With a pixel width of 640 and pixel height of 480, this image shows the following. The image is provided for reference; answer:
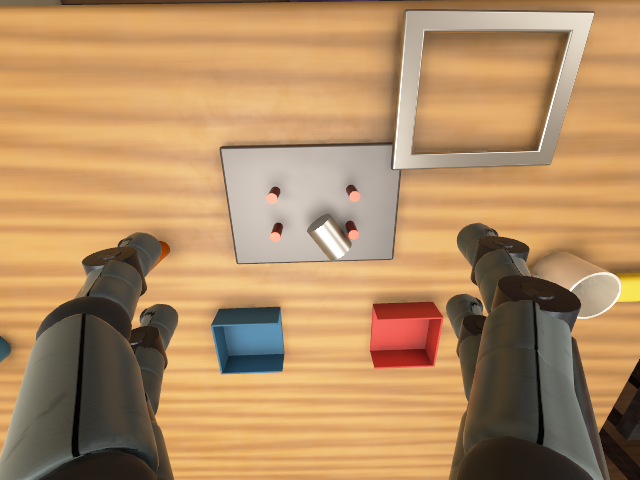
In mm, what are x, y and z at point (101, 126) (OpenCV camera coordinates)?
(-324, -168, 423)

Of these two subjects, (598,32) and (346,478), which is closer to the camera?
(598,32)

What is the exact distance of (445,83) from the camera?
1.359ft

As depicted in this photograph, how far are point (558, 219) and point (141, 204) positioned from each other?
71.5cm

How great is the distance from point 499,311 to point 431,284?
0.511 m

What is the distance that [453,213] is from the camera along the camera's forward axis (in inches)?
19.38

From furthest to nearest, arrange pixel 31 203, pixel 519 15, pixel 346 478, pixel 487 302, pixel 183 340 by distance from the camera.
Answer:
pixel 346 478 → pixel 183 340 → pixel 31 203 → pixel 519 15 → pixel 487 302

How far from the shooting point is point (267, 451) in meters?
0.727

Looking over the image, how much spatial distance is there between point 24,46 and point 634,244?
102.2 cm

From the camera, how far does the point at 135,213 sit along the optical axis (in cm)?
47.6

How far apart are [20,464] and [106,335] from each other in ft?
0.090

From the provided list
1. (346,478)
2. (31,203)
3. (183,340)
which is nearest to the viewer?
(31,203)

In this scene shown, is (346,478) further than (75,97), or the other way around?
(346,478)

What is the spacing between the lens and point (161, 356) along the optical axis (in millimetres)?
113

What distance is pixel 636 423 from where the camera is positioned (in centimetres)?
143.3

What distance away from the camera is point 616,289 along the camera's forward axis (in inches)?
18.32

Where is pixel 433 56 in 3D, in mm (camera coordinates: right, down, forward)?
(159, -258, 401)

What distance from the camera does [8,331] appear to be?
22.08 inches

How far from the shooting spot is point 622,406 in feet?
6.887

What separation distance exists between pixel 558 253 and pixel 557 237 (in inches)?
1.15

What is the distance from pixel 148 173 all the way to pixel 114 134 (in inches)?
2.71

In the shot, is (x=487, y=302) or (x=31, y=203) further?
(x=31, y=203)

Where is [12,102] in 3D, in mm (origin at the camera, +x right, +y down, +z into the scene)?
(-440, -197, 408)
